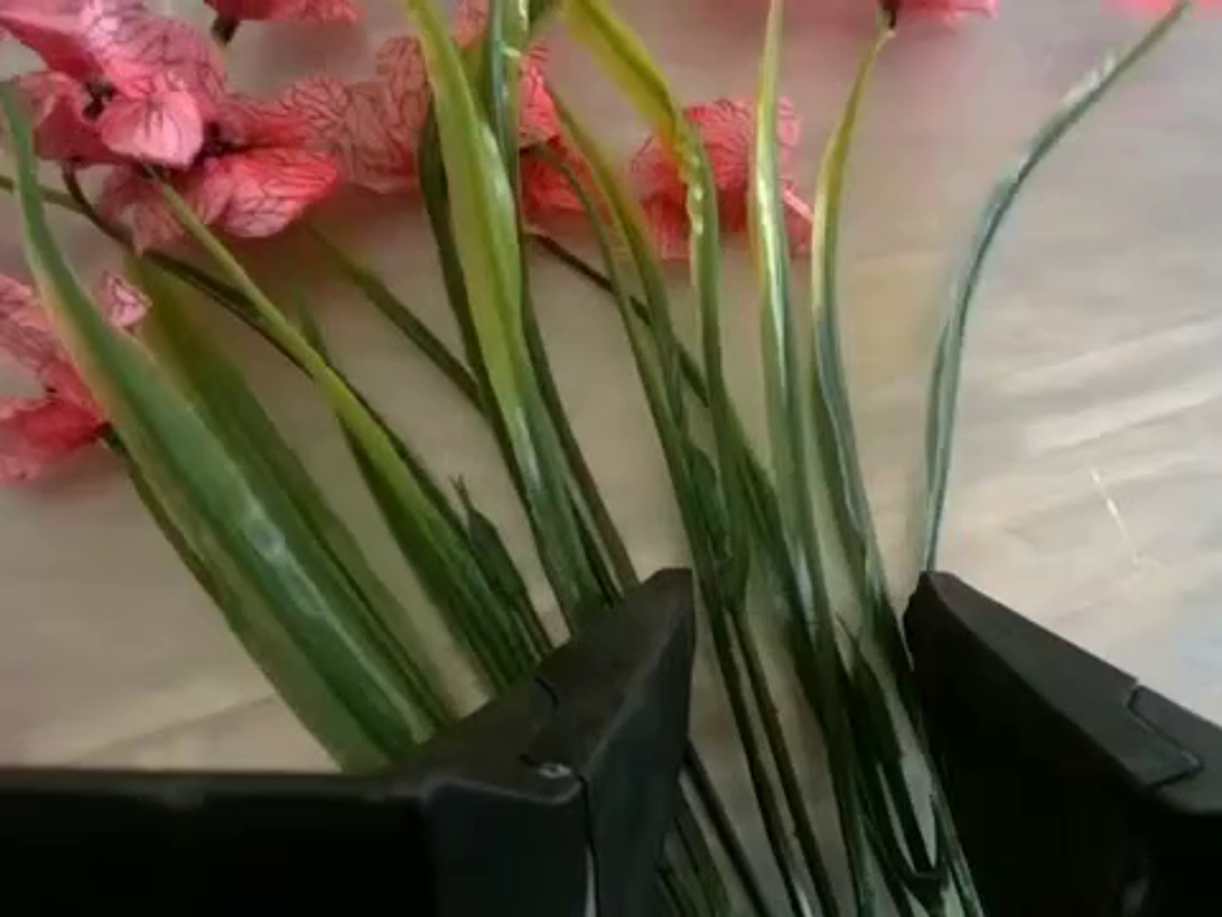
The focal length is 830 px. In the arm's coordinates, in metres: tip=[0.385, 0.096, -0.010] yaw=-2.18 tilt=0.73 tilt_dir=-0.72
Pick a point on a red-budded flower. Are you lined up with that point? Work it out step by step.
Red-budded flower: pixel (6, 434)
Spot straight below the gripper: (772, 613)
Error right in the image ≈ -0.103 m
Error up in the image ≈ 0.022 m
Image right, in the arm's axes = (cos(yaw), sin(yaw)) = (cos(-2.18), sin(-2.18)) = (-0.572, -0.820)
Image up, in the arm's axes = (-sin(yaw), cos(yaw)) = (0.820, -0.572)
Move = error right × image right + error up × image up = -0.103 × (-0.572, -0.820) + 0.022 × (0.820, -0.572) = (0.077, 0.072) m
Goal = tip + move = (0.385, 0.096) + (0.077, 0.072) = (0.462, 0.168) m
Distance to move = √(0.077² + 0.072²) = 0.105 m
Lined up (within 0.02 m)? 0.105 ≥ 0.02, so no
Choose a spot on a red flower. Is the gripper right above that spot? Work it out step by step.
Red flower: pixel (253, 179)
Spot straight below the gripper: (772, 613)
Error right in the image ≈ -0.074 m
Error up in the image ≈ 0.058 m
Image right, in the arm's axes = (cos(yaw), sin(yaw)) = (cos(-2.18), sin(-2.18)) = (-0.572, -0.820)
Image up, in the arm's axes = (-sin(yaw), cos(yaw)) = (0.820, -0.572)
Move = error right × image right + error up × image up = -0.074 × (-0.572, -0.820) + 0.058 × (0.820, -0.572) = (0.090, 0.028) m
Goal = tip + move = (0.385, 0.096) + (0.090, 0.028) = (0.475, 0.124) m
Distance to move = √(0.090² + 0.028²) = 0.094 m
Lined up (within 0.02 m)? 0.094 ≥ 0.02, so no
